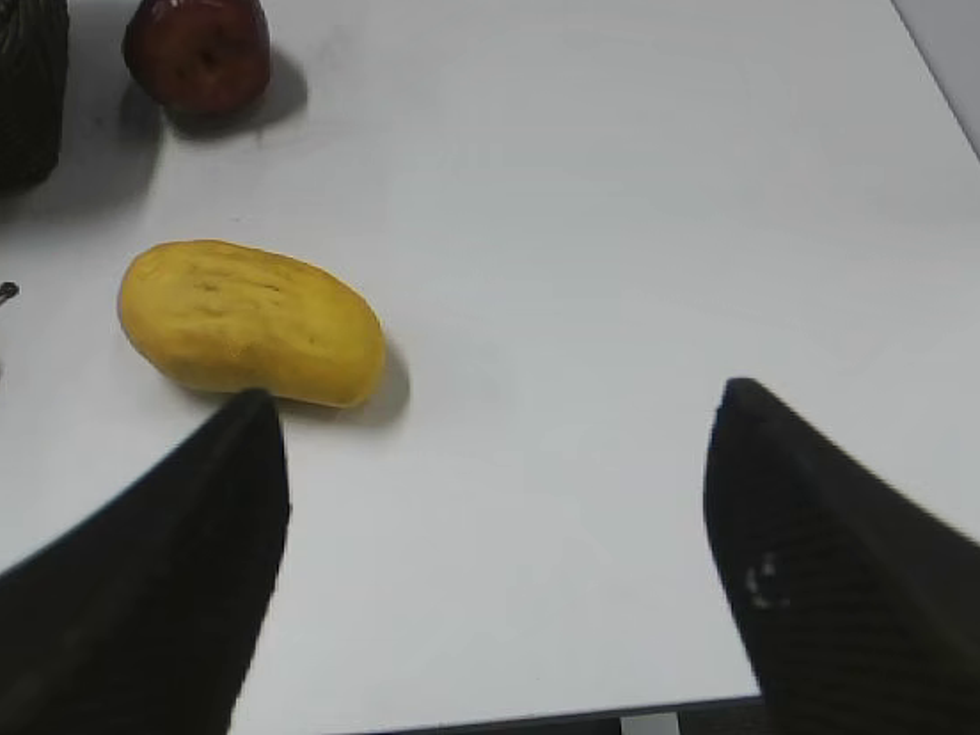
**Question:** how far in front of the tool tip is the basket @ (2, 7), along the approach
A rough figure will do.
**Answer:** 304 millimetres

**Question:** Report the basket @ (2, 7)'s offset above or below the gripper's aim line in the tool frame. A rough figure will do.
**Answer:** Up by 21 millimetres

**Question:** Sideways move to line up with the basket @ (2, 7), please. A rough figure will do.
**Answer:** Left by 212 millimetres

